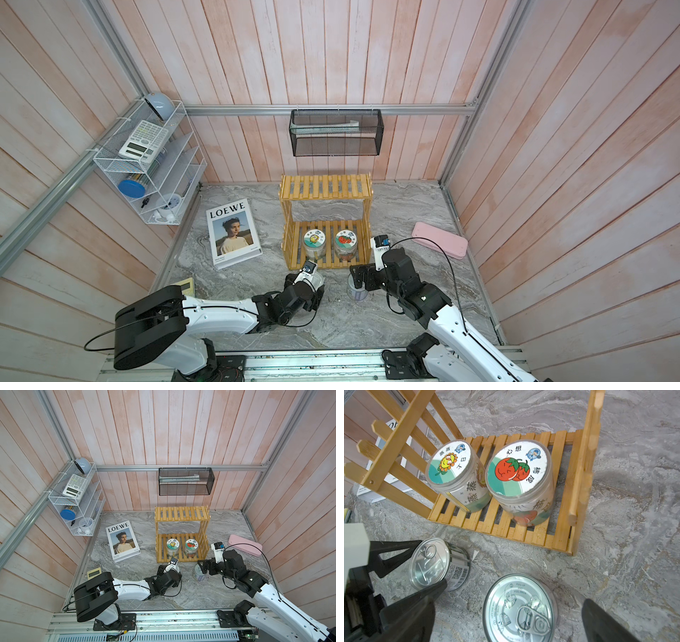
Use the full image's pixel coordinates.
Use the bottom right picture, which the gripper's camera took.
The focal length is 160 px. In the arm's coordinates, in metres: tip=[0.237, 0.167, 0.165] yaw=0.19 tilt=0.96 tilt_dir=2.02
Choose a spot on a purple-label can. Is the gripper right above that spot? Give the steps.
Purple-label can: pixel (519, 617)
Spot straight below the gripper: (533, 604)
Offset right in the image ≈ -0.015 m
Offset up in the image ≈ -0.011 m
Image right, in the arm's axes = (cos(yaw), sin(yaw)) = (cos(0.19), sin(0.19)) = (0.982, 0.189)
Image up, in the arm's axes = (-sin(yaw), cos(yaw)) = (-0.189, 0.982)
Move = offset right * image right + offset up * image up = -0.015 * (0.982, 0.189) + (-0.011) * (-0.189, 0.982) = (-0.013, -0.014) m
New position = tip + move = (0.237, 0.167) + (-0.013, -0.014) = (0.224, 0.153) m
Length of the move = sqrt((-0.013)^2 + (-0.014)^2) = 0.019 m
Lined up (within 0.02 m)? 0.019 < 0.02, so yes
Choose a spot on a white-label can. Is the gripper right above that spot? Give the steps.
White-label can: pixel (428, 563)
Spot straight below the gripper: (533, 604)
Offset right in the image ≈ -0.168 m
Offset up in the image ≈ 0.050 m
Image right, in the arm's axes = (cos(yaw), sin(yaw)) = (cos(0.19), sin(0.19)) = (0.982, 0.189)
Image up, in the arm's axes = (-sin(yaw), cos(yaw)) = (-0.189, 0.982)
Move = offset right * image right + offset up * image up = -0.168 * (0.982, 0.189) + 0.050 * (-0.189, 0.982) = (-0.174, 0.017) m
New position = tip + move = (0.237, 0.167) + (-0.174, 0.017) = (0.063, 0.184) m
Length of the move = sqrt((-0.174)^2 + 0.017^2) = 0.175 m
Lined up (within 0.02 m)? 0.175 >= 0.02, so no
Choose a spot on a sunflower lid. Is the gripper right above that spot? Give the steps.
Sunflower lid: pixel (449, 463)
Spot straight below the gripper: (533, 604)
Offset right in the image ≈ -0.110 m
Offset up in the image ≈ 0.174 m
Image right, in the arm's axes = (cos(yaw), sin(yaw)) = (cos(0.19), sin(0.19)) = (0.982, 0.189)
Image up, in the arm's axes = (-sin(yaw), cos(yaw)) = (-0.189, 0.982)
Move = offset right * image right + offset up * image up = -0.110 * (0.982, 0.189) + 0.174 * (-0.189, 0.982) = (-0.141, 0.150) m
New position = tip + move = (0.237, 0.167) + (-0.141, 0.150) = (0.096, 0.317) m
Length of the move = sqrt((-0.141)^2 + 0.150^2) = 0.206 m
Lined up (within 0.02 m)? 0.206 >= 0.02, so no
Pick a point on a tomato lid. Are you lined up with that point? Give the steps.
Tomato lid: pixel (519, 470)
Spot straight below the gripper: (533, 604)
Offset right in the image ≈ -0.002 m
Offset up in the image ≈ 0.133 m
Image right, in the arm's axes = (cos(yaw), sin(yaw)) = (cos(0.19), sin(0.19)) = (0.982, 0.189)
Image up, in the arm's axes = (-sin(yaw), cos(yaw)) = (-0.189, 0.982)
Move = offset right * image right + offset up * image up = -0.002 * (0.982, 0.189) + 0.133 * (-0.189, 0.982) = (-0.027, 0.130) m
New position = tip + move = (0.237, 0.167) + (-0.027, 0.130) = (0.210, 0.297) m
Length of the move = sqrt((-0.027)^2 + 0.130^2) = 0.133 m
Lined up (within 0.02 m)? 0.133 >= 0.02, so no
